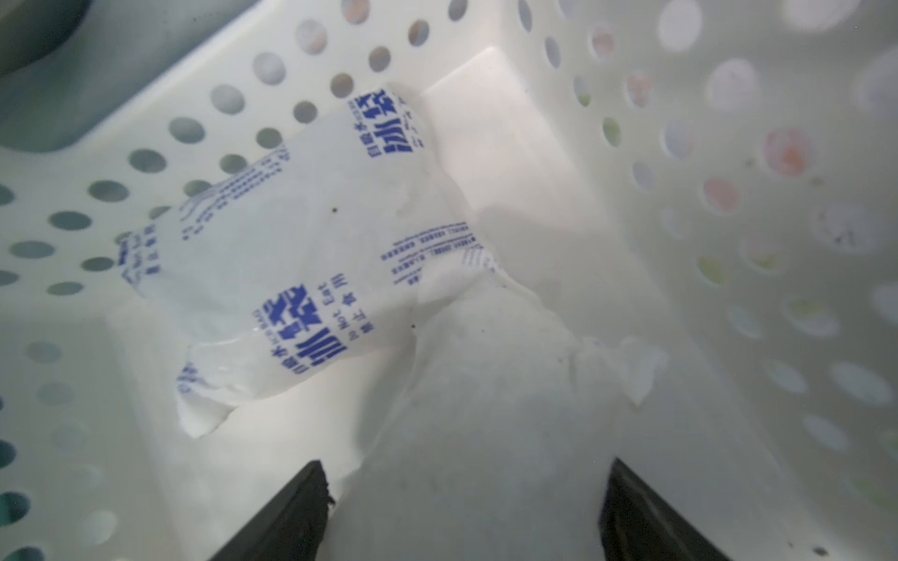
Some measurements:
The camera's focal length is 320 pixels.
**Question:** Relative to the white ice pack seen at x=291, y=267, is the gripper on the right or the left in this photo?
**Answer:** Right

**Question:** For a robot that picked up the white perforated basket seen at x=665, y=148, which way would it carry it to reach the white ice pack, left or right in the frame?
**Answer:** Left

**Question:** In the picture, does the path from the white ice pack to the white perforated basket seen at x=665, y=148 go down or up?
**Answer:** Up

